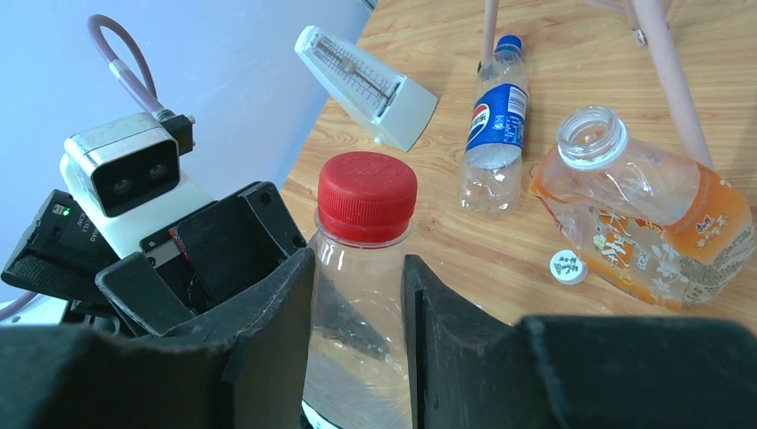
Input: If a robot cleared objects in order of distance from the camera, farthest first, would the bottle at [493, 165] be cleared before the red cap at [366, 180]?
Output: yes
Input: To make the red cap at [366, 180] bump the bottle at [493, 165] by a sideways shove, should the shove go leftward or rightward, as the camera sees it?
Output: rightward
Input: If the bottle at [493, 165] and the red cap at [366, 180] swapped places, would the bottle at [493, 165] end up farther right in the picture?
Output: no
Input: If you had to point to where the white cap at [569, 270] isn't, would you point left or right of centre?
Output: left
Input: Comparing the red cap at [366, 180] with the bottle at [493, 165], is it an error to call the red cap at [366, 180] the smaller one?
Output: no
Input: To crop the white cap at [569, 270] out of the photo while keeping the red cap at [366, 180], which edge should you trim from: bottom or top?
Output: bottom
